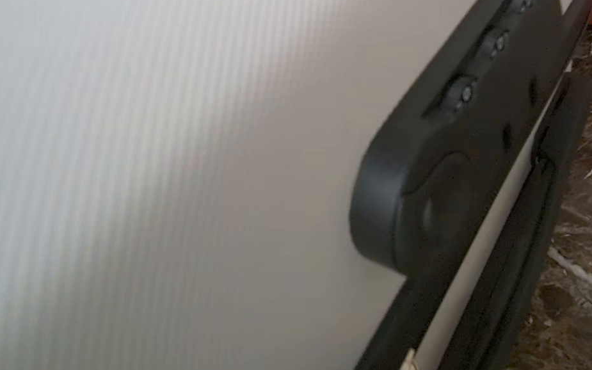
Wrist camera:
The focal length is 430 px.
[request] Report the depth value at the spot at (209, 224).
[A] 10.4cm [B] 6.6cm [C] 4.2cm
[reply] B
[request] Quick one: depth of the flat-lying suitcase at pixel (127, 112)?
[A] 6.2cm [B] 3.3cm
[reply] A
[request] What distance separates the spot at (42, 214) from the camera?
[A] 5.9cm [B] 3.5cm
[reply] A
